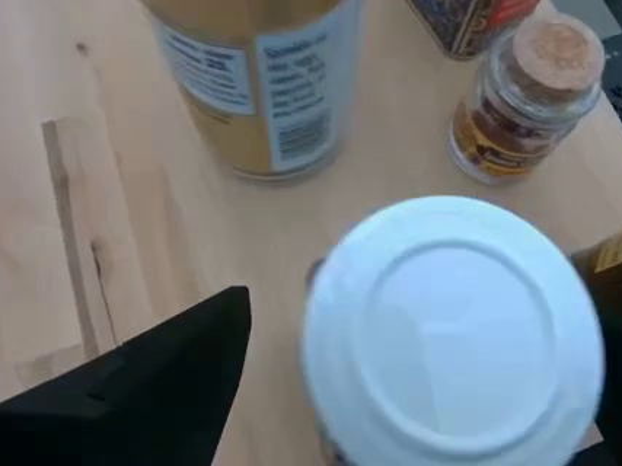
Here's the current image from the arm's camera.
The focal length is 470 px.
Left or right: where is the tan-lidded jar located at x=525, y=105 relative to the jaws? The answer is right.
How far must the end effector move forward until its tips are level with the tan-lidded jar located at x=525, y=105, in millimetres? Still 61 mm.
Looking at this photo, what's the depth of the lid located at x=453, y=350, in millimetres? 66 mm or so.
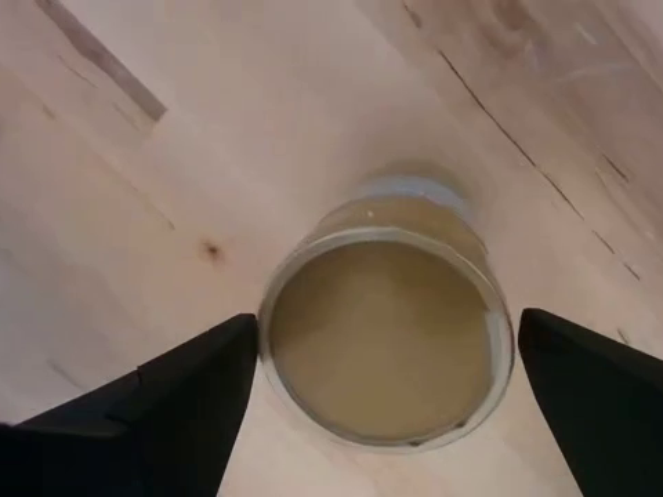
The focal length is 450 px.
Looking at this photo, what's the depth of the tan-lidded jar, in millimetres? 109 mm or so.
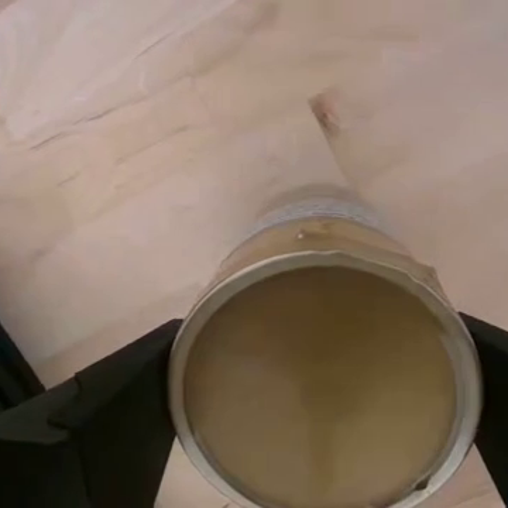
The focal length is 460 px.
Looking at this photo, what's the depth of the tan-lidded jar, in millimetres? 90 mm or so.
